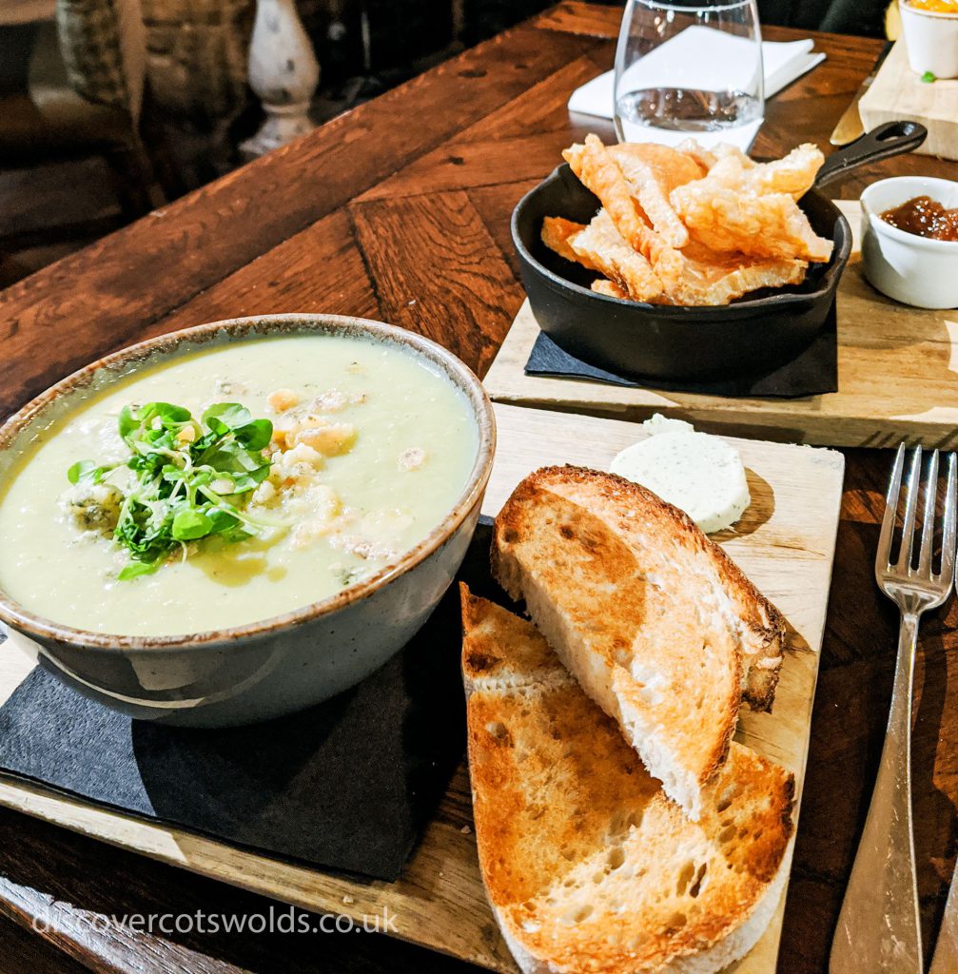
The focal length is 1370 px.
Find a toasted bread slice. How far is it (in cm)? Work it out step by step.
Position in the image: (641, 615)
Opposite edges: (533, 476), (732, 732)
Size in pixels = sqrt((732 - 533)^2 + (732 - 476)^2) = 324 px
True size ≈ 11.6 cm
Distance = focal length * true size / size in pixels = 1370 * 11.6 / 324 = 49.0 cm
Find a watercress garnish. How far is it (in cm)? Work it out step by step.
Position in the image: (184, 478)
Opposite edges: (113, 533), (267, 419)
Size in pixels = sqrt((267 - 113)^2 + (533 - 419)^2) = 192 px
True size ≈ 6.4 cm
Distance = focal length * true size / size in pixels = 1370 * 6.4 / 192 = 45.7 cm
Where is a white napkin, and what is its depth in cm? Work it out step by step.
Position in the image: (692, 76)
Opposite edges: (569, 99), (823, 56)
Size in pixels = sqrt((823 - 569)^2 + (99 - 56)^2) = 258 px
True size ≈ 14.5 cm
Distance = focal length * true size / size in pixels = 1370 * 14.5 / 258 = 77.0 cm
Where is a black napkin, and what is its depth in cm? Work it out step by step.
Position in the image: (765, 383)
Opposite edges: (525, 369), (835, 372)
Size in pixels = sqrt((835 - 525)^2 + (372 - 369)^2) = 310 px
True size ≈ 13.9 cm
Distance = focal length * true size / size in pixels = 1370 * 13.9 / 310 = 61.4 cm
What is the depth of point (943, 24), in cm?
83.7
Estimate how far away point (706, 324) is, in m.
0.583
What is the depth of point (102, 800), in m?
0.450
